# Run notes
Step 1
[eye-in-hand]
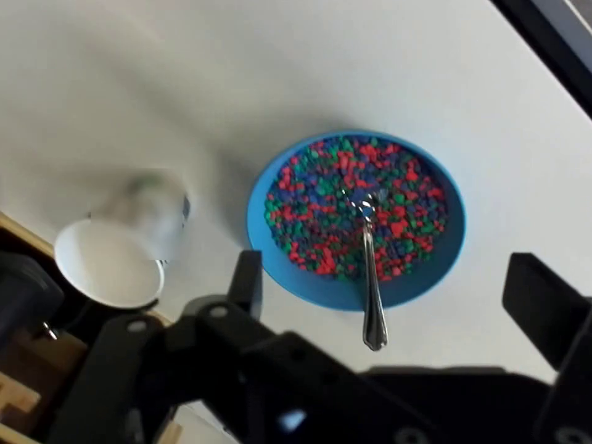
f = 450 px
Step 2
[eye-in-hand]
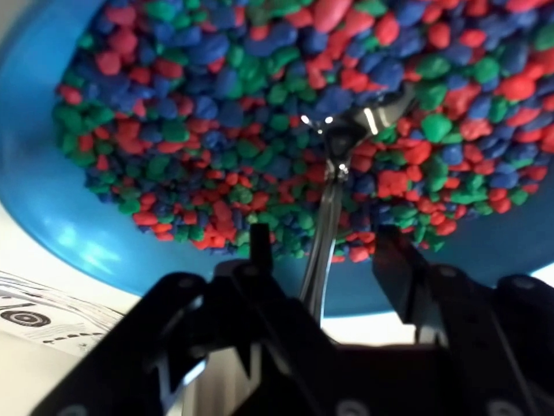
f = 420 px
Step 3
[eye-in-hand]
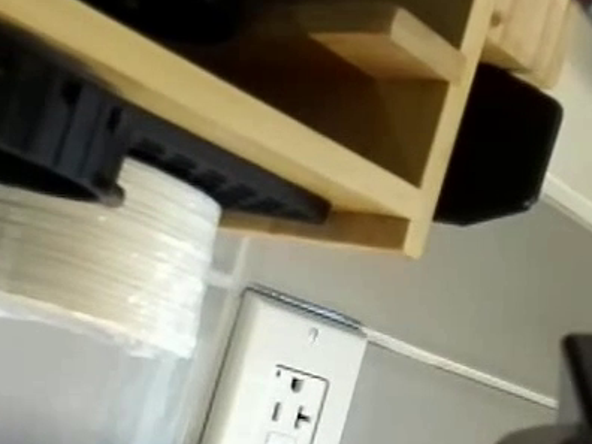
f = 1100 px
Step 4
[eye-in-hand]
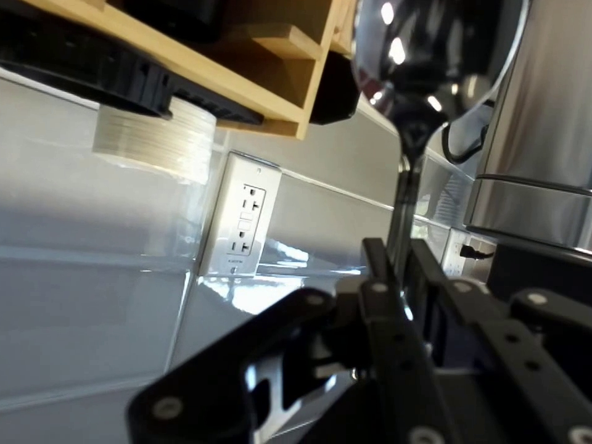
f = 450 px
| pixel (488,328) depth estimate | 99 mm |
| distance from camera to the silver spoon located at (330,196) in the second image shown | 160 mm |
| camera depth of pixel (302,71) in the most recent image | 254 mm |
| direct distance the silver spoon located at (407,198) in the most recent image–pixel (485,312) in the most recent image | 51 mm |
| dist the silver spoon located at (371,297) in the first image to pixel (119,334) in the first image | 311 mm |
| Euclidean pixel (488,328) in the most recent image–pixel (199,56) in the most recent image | 161 mm |
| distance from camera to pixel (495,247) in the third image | 519 mm |
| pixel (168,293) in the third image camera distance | 269 mm |
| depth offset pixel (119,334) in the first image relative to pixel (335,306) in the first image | -305 mm |
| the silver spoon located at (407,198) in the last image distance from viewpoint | 152 mm |
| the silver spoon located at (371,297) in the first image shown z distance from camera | 393 mm |
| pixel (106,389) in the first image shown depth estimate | 88 mm |
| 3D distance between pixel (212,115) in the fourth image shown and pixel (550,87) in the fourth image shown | 293 mm |
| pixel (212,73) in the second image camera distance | 111 mm |
